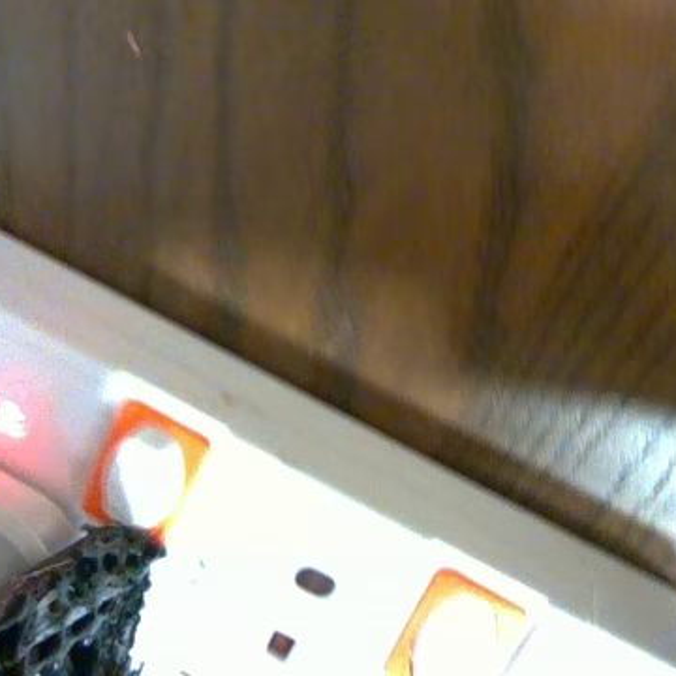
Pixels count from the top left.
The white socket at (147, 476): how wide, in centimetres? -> It's about 1.2 centimetres across.
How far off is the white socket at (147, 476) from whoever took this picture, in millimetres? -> Estimated at 96 millimetres.
